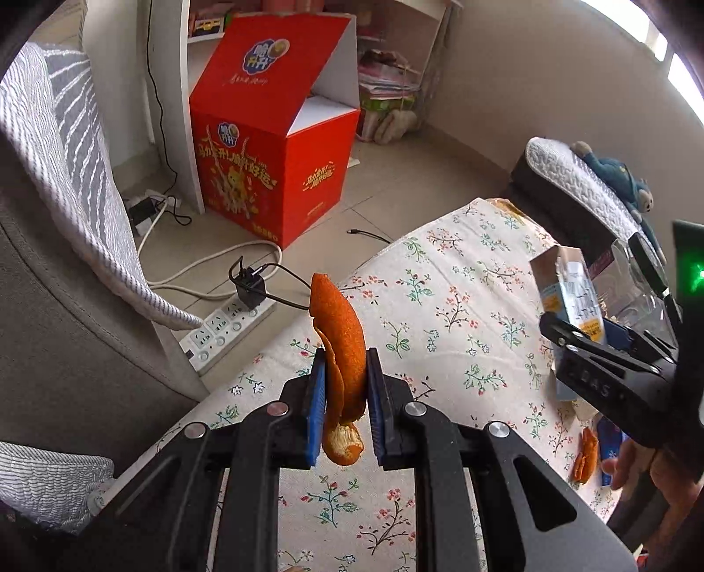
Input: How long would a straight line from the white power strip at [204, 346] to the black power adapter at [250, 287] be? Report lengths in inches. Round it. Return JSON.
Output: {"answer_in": 5}
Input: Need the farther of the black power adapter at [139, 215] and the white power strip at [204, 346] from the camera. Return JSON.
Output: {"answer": "black power adapter"}
